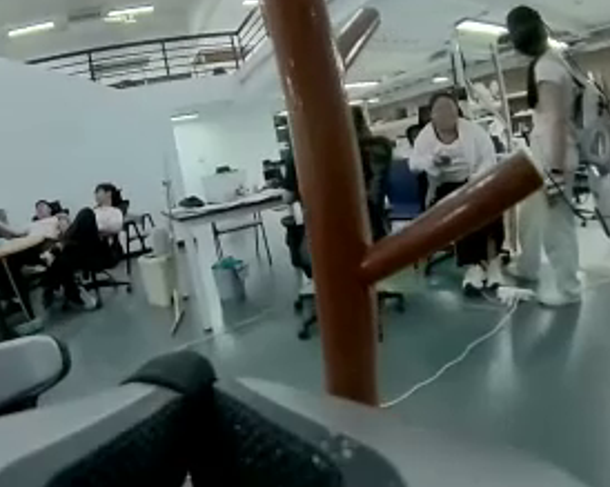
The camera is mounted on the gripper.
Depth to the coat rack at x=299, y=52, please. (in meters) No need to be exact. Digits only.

0.15

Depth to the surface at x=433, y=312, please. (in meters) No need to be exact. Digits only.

2.11

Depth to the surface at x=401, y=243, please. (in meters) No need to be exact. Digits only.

0.16

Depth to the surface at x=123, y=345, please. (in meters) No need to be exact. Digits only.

2.01

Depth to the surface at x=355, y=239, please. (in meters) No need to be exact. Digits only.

0.17

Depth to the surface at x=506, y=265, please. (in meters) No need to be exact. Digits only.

2.32

